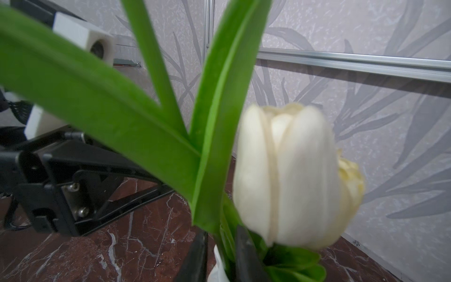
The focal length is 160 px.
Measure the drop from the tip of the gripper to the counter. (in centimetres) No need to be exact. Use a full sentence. To bring its tips level with the counter, the hand must descend 29cm.
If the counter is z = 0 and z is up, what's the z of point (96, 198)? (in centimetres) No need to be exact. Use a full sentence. Relative to the counter, the height of point (96, 198) is 29cm.
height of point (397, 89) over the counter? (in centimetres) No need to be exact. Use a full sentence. Point (397, 89) is 34cm above the counter.
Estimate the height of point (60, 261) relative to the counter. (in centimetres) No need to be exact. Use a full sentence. Measured up from the counter, point (60, 261) is at 0cm.
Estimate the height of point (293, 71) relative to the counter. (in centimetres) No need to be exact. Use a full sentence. Relative to the counter, the height of point (293, 71) is 35cm.
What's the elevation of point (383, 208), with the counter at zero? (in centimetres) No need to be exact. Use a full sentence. Measured up from the counter, point (383, 208) is at 10cm.
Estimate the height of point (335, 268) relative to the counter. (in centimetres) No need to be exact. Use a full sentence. Measured up from the counter, point (335, 268) is at 0cm.
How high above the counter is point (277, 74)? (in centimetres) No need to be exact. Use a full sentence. Measured up from the counter, point (277, 74) is at 33cm.
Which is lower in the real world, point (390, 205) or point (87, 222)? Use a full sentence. Of point (390, 205) and point (87, 222), point (390, 205) is lower.
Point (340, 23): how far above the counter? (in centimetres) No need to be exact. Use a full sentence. Point (340, 23) is 45cm above the counter.
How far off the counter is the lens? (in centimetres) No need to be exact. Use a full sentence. The camera is 38cm above the counter.
